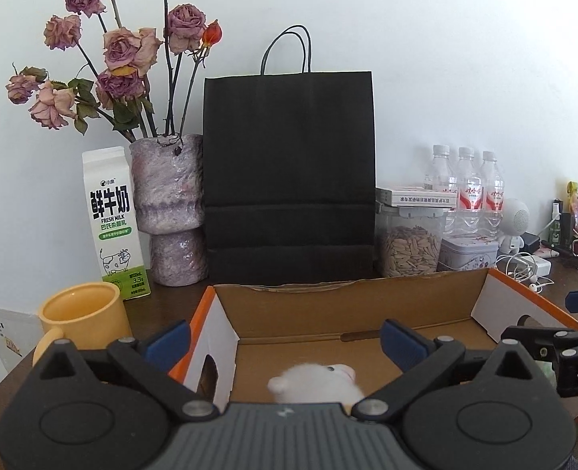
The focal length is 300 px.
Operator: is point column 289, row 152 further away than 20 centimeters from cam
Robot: Yes
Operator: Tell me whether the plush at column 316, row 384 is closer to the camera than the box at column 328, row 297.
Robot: Yes
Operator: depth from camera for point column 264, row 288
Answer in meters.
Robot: 0.291 meters
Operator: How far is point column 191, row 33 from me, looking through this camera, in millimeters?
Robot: 302 millimeters
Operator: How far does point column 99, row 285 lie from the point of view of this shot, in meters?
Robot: 0.276 meters
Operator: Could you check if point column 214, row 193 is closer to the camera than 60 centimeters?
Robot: Yes
